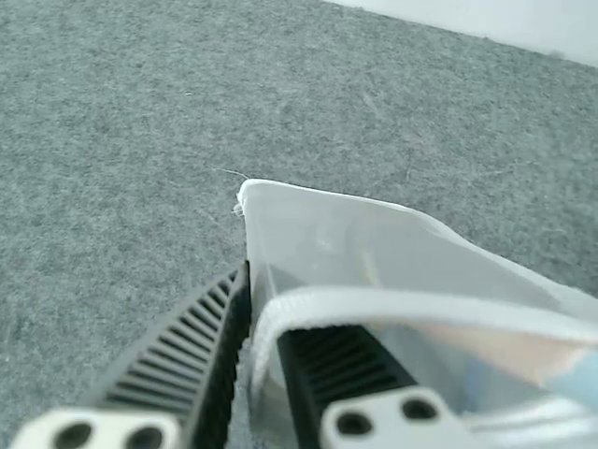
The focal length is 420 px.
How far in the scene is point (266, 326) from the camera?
106 millimetres

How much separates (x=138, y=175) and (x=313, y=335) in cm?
21.4

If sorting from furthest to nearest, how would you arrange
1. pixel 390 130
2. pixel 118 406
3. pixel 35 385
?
pixel 390 130, pixel 35 385, pixel 118 406

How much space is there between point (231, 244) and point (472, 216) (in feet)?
0.54

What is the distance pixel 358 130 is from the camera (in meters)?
0.31

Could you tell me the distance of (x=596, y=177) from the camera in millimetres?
315

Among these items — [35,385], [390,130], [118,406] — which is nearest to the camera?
[118,406]

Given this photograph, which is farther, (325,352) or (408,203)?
(408,203)

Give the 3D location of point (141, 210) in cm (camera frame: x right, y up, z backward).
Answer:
(-10.1, 1.2, -26.9)

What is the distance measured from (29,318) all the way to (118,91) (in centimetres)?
16.6

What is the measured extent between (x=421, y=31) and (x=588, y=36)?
5.54 inches

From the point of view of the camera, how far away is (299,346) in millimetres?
102

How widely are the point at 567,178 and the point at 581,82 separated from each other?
11.1 cm

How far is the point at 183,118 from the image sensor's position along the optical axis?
0.30 meters

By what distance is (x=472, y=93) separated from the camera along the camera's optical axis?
339 millimetres

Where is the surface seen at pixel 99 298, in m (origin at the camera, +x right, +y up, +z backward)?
(-0.115, -0.040, -0.244)

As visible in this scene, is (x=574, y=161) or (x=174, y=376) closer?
(x=174, y=376)

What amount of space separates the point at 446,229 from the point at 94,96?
262 mm

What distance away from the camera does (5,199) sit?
0.26 m

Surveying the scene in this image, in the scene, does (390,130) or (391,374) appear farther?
(390,130)

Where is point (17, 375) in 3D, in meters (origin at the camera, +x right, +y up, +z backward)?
(-0.150, -0.078, -0.223)

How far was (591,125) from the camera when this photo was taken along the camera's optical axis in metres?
0.34

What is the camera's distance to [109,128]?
0.29 m
